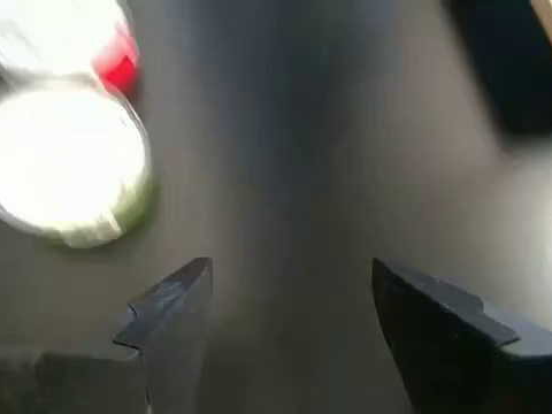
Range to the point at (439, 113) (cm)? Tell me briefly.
The point at (439, 113) has a depth from the camera of 27.8 cm.
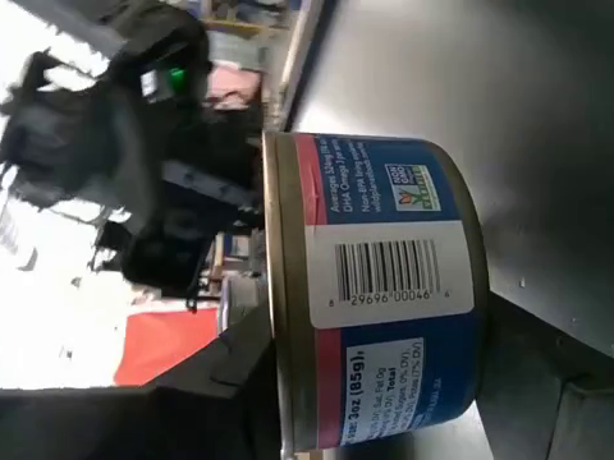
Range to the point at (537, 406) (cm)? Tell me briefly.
The point at (537, 406) has a depth from the camera of 6.3 cm.
